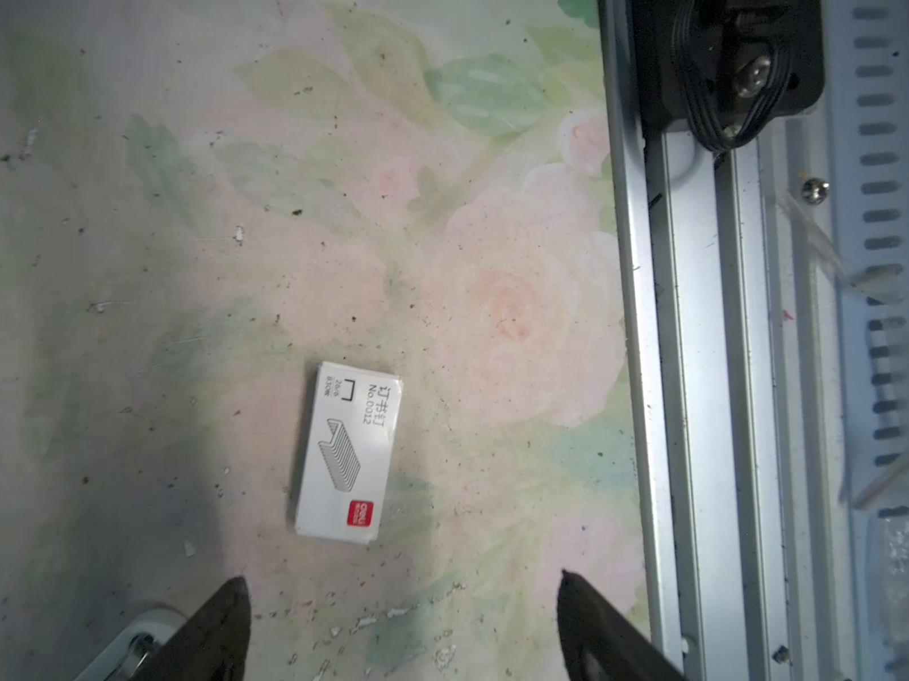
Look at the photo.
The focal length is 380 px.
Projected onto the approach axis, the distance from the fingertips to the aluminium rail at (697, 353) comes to 3.4 inches.
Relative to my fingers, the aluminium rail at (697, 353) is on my right.
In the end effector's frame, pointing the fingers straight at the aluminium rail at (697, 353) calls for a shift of 5.0 inches to the right and 0.8 inches up.
